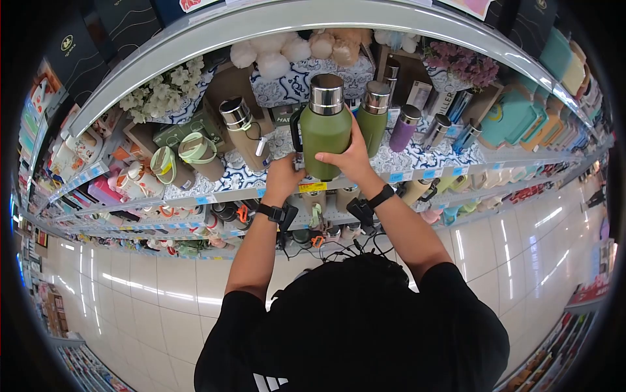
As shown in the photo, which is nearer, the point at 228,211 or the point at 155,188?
the point at 155,188

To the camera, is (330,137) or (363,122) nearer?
(330,137)

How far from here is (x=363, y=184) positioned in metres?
0.420

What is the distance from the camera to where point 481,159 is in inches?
21.43

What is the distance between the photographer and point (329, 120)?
35.4 centimetres

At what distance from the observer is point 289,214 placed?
1.624 feet

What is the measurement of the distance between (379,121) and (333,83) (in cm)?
18.1

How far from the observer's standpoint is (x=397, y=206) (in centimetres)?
40.6

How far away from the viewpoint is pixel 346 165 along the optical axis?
405mm

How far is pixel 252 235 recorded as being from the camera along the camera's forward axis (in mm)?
426

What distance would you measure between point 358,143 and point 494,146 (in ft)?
2.023

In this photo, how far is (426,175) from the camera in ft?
1.881

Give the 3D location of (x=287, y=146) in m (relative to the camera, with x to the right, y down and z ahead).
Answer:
(-0.092, -0.145, 0.601)

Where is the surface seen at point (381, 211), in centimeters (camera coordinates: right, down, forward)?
(14.2, 4.0, 42.2)

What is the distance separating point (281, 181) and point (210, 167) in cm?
23.8

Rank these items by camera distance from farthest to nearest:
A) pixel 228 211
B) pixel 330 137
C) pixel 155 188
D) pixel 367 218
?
pixel 228 211 > pixel 155 188 > pixel 367 218 > pixel 330 137

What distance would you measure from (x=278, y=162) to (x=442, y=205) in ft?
3.222

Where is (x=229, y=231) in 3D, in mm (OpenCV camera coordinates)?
(-481, 207, 1018)

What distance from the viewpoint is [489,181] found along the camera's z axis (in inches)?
32.31

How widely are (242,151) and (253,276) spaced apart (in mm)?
302

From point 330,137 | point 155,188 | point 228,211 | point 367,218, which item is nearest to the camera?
point 330,137

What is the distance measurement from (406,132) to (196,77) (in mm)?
533

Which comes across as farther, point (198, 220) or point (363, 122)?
point (198, 220)
